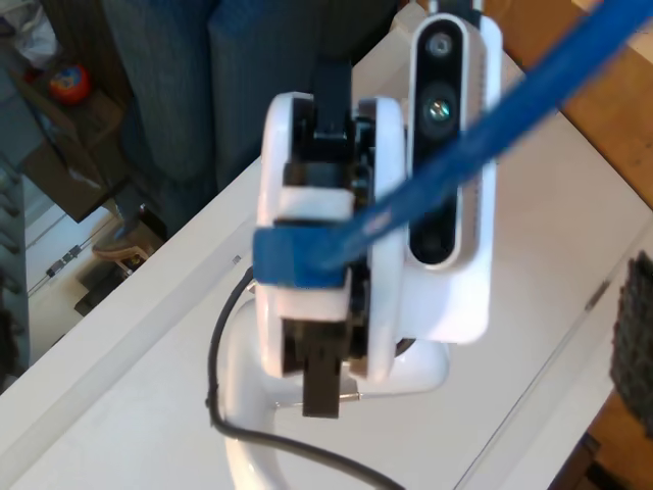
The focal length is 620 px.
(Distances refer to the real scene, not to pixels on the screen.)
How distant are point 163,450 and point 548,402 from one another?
79.6 cm

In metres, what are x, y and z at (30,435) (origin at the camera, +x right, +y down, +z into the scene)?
(-0.568, 0.360, 1.170)

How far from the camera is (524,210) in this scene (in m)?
1.472

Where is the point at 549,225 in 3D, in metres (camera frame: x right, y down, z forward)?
(0.506, -0.042, 1.466)

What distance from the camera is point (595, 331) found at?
54.62 inches

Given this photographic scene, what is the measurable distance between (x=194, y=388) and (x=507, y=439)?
65.4 centimetres

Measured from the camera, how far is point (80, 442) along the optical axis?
1.204 meters

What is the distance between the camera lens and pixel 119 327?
1250mm

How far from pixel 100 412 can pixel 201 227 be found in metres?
0.421

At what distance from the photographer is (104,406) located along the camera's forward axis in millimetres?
1235

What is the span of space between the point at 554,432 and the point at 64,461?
0.977 m

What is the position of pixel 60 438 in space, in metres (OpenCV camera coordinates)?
(-0.524, 0.375, 1.202)

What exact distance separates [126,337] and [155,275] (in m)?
0.138

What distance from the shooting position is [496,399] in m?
1.324

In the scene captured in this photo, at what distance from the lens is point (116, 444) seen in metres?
1.213

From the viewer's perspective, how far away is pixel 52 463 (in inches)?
46.54

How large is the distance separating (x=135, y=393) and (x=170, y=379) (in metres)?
0.073

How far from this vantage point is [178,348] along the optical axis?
4.246ft
